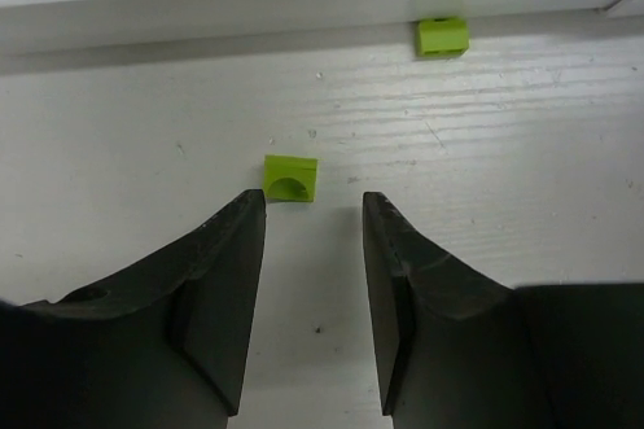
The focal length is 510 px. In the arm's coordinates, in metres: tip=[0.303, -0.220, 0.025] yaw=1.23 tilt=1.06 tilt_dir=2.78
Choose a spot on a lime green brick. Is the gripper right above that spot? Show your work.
Lime green brick: at (289, 175)
Spot straight below the gripper: (319, 205)
Error right in the image ~ -0.009 m
Error up in the image ~ 0.008 m
Image right, in the arm's axes = (cos(yaw), sin(yaw)) = (cos(1.23), sin(1.23)) = (0.334, 0.942)
Image up, in the arm's axes = (-sin(yaw), cos(yaw)) = (-0.942, 0.334)
Move = error right * image right + error up * image up = -0.009 * (0.334, 0.942) + 0.008 * (-0.942, 0.334) = (-0.011, -0.006) m
New position = tip + move = (0.303, -0.220) + (-0.011, -0.006) = (0.292, -0.226) m
Length of the move = sqrt((-0.011)**2 + (-0.006)**2) = 0.013 m
Lined up (within 0.02 m)? 0.013 < 0.02, so yes
